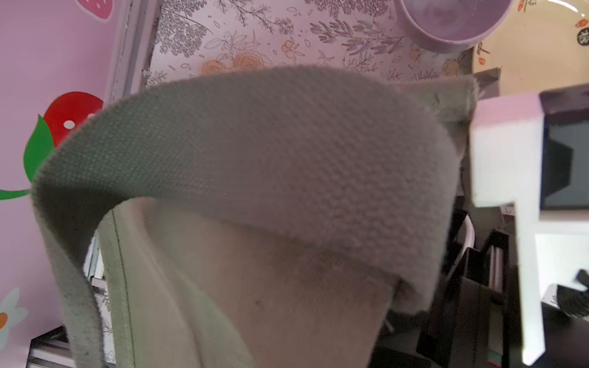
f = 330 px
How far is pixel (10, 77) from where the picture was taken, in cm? roughly 37.2 cm
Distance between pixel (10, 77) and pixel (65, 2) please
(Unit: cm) roughly 10.1 cm
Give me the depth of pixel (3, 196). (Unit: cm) roughly 37.5 cm
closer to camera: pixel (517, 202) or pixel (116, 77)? pixel (517, 202)
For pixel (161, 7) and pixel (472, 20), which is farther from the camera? pixel (161, 7)
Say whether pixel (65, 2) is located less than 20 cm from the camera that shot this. nope
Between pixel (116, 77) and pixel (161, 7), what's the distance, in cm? roughly 9.3 cm
